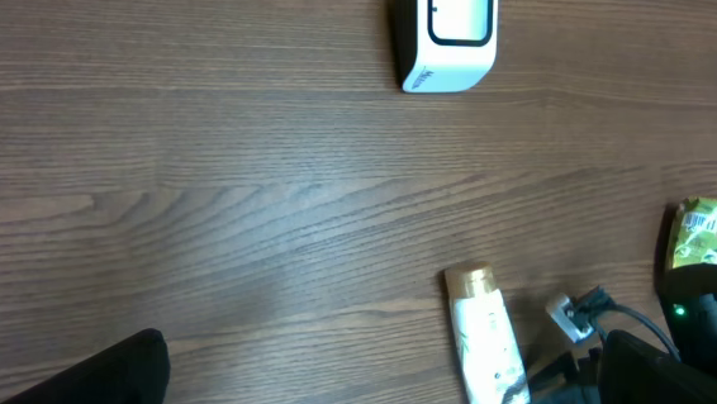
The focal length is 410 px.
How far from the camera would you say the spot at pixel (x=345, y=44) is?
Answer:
Approx. 0.419 metres
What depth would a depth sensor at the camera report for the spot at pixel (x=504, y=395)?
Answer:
Approx. 0.374 metres
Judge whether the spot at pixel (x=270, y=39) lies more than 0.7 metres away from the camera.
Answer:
No
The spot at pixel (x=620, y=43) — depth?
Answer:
Approx. 0.551 metres
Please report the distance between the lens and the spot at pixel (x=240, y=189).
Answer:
Approx. 0.368 metres
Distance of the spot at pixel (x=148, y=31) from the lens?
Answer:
Approx. 0.362 metres
